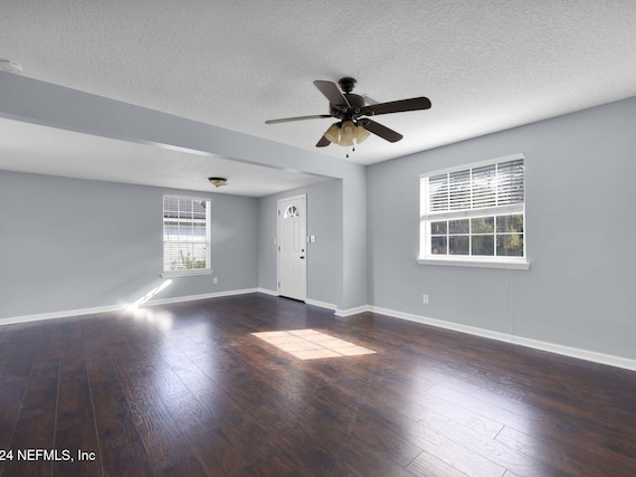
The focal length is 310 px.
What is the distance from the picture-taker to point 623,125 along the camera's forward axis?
9.05ft

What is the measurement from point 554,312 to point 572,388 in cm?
97

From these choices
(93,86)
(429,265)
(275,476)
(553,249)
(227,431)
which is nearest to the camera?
(275,476)

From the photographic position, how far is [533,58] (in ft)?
7.11

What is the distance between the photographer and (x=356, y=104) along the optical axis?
2.40 metres

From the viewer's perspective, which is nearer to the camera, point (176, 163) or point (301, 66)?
point (301, 66)

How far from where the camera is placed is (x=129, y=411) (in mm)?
2257

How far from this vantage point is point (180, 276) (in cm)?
654

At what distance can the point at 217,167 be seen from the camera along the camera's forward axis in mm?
4783

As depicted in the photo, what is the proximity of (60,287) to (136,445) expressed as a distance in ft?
15.4

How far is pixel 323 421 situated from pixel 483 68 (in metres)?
2.80

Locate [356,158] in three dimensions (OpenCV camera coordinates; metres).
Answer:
(0.60, -1.24, 4.78)

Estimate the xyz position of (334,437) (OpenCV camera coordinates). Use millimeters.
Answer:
(107, 1218, 1906)

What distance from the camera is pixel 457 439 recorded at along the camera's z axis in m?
1.84

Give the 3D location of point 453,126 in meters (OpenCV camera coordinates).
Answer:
(1.53, -1.26, 3.45)

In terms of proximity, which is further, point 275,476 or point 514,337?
point 514,337

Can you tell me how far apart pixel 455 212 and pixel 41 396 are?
456 centimetres

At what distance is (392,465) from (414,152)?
3.86 meters

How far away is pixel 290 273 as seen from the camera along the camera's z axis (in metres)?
6.69

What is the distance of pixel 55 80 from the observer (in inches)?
101

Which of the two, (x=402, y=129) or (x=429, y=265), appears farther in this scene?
(x=429, y=265)

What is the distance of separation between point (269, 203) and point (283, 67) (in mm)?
5120

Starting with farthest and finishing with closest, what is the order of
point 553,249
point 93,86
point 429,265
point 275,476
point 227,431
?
point 429,265
point 553,249
point 93,86
point 227,431
point 275,476
